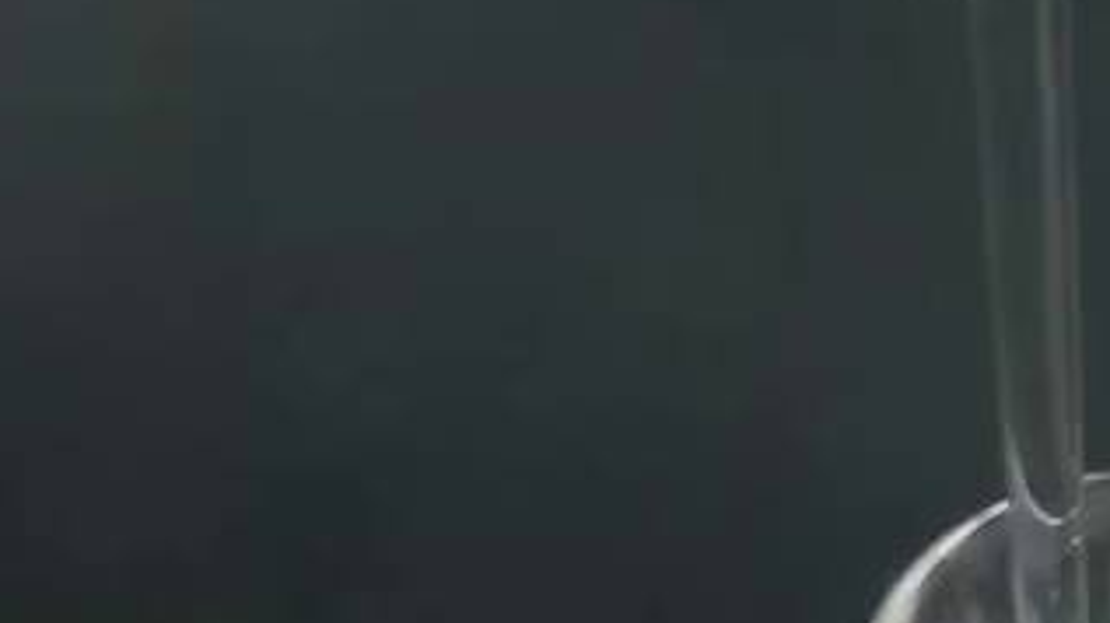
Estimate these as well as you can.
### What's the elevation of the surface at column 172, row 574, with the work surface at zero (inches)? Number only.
0.0

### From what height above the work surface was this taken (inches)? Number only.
11.3

